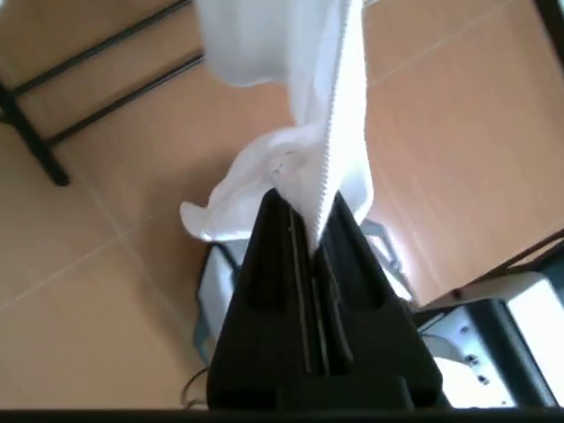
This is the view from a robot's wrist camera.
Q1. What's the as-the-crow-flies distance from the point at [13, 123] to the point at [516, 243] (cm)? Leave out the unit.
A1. 169.2

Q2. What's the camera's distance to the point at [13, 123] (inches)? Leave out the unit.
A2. 39.5

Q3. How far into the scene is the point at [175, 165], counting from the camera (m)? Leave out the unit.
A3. 1.172

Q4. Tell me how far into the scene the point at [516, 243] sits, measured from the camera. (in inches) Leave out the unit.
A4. 56.7

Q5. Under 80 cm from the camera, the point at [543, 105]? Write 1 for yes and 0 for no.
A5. 0

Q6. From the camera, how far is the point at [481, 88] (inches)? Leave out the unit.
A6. 54.3

